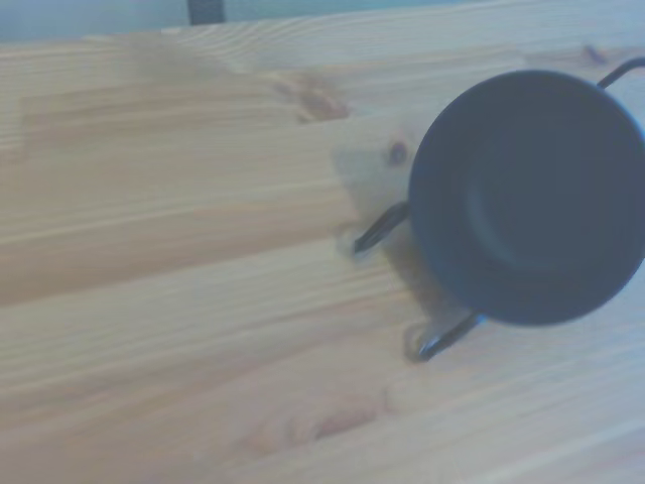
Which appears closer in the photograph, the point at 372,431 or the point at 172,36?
the point at 372,431

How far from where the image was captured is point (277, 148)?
38.2cm

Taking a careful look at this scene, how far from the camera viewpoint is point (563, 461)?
1.119 ft

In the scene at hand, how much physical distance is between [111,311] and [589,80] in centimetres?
37.3

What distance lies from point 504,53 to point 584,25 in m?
0.083

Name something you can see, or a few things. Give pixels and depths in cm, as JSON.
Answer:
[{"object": "bowl", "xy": [528, 197], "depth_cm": 34.6}]

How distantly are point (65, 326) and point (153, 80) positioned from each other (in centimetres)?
16.1

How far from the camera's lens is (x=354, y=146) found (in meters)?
0.394

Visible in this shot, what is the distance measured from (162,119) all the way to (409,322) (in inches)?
7.46

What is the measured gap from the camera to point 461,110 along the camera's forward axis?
330 millimetres

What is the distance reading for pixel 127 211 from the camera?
1.137 ft

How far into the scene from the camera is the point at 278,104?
39.6cm

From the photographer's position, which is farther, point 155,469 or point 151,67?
point 151,67

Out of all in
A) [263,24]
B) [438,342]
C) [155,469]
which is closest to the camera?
[155,469]

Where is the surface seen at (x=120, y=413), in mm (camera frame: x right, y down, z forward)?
(-96, 81, 301)

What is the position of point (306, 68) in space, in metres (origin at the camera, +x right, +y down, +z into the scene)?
(-0.009, -0.118, 0.412)

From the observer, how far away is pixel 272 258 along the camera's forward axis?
353 millimetres

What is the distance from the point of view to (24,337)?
0.307 meters
